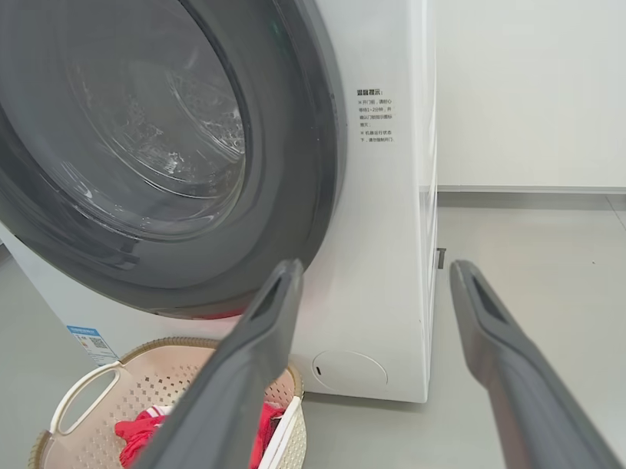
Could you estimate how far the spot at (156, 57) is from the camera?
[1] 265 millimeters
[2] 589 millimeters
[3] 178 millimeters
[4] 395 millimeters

4

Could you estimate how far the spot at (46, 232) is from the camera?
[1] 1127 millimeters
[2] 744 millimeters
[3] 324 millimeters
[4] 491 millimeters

4

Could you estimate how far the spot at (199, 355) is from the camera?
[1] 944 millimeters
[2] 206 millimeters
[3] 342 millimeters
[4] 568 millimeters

4

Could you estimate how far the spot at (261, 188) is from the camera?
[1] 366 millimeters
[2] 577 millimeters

1

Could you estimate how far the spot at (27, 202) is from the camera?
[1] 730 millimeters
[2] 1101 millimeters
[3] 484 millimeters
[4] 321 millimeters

3

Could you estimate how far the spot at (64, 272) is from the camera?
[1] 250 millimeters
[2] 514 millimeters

2

